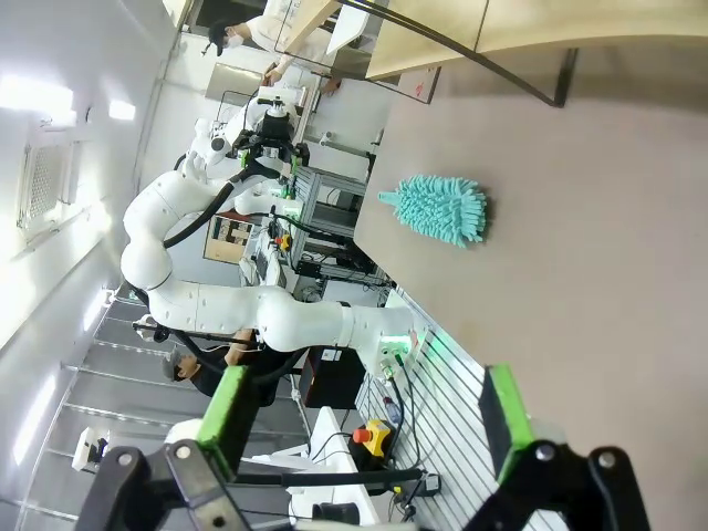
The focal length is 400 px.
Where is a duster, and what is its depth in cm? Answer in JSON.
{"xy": [437, 211], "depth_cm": 65.3}
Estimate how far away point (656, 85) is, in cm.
33.3
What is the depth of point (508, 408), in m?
0.10
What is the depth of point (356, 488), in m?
0.89
